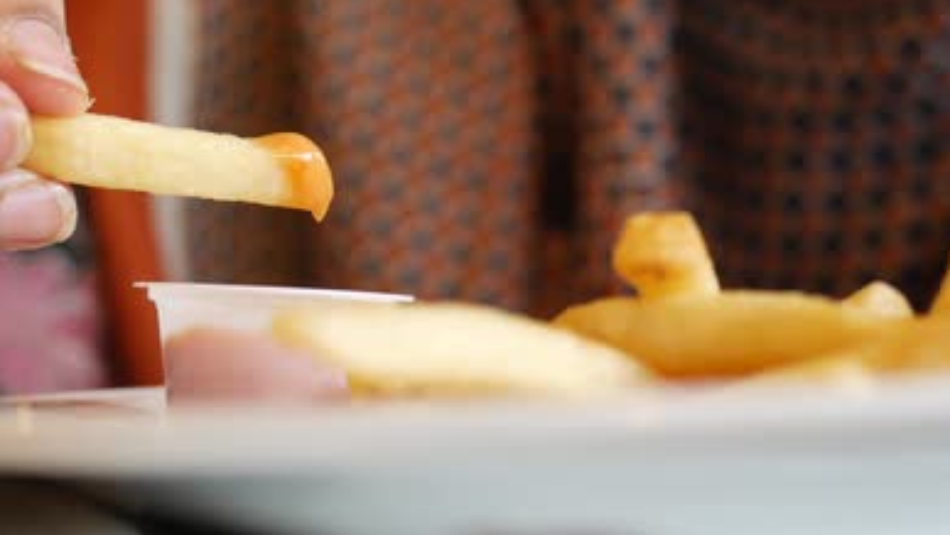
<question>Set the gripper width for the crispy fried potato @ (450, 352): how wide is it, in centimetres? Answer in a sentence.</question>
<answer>I'd estimate 1.1 centimetres.</answer>
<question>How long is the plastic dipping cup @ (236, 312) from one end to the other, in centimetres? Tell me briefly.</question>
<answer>Looks like 4.6 centimetres.</answer>
